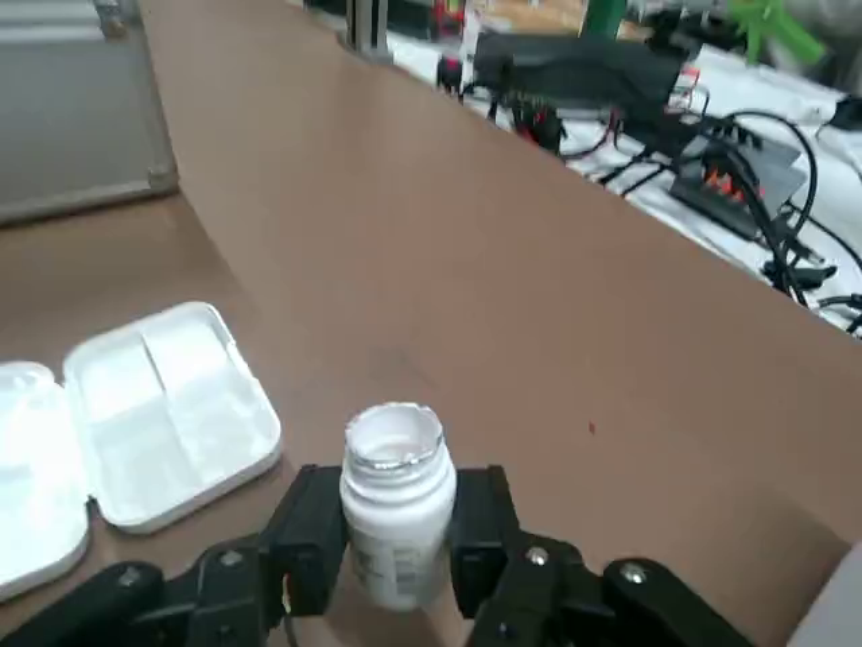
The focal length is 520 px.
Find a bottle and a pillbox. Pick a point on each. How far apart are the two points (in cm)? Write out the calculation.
Bottle: pixel (396, 507), depth ≈ 11.7 cm
Pillbox: pixel (134, 417), depth ≈ 23.4 cm
Gap across the image ≈ 12.8 cm
Depth gap = 23.4 − 11.7 = 11.7 cm
Distance = √(gap across the image² + depth gap²) = √(12.8² + 11.7²) = 17.3 cm
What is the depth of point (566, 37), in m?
0.672
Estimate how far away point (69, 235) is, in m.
0.346
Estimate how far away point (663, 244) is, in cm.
43.0
